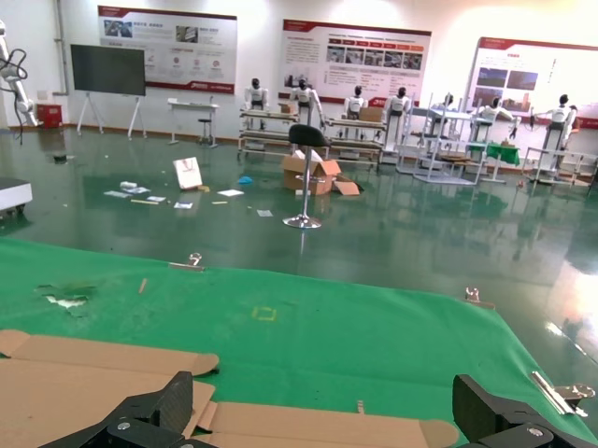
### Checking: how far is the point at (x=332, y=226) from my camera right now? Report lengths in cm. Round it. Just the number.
335

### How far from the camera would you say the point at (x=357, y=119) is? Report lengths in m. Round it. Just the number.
5.41

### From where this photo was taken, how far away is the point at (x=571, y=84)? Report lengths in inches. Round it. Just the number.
191

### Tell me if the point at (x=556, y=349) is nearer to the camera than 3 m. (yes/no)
Yes.

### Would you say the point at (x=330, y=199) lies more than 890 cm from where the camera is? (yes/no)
No.

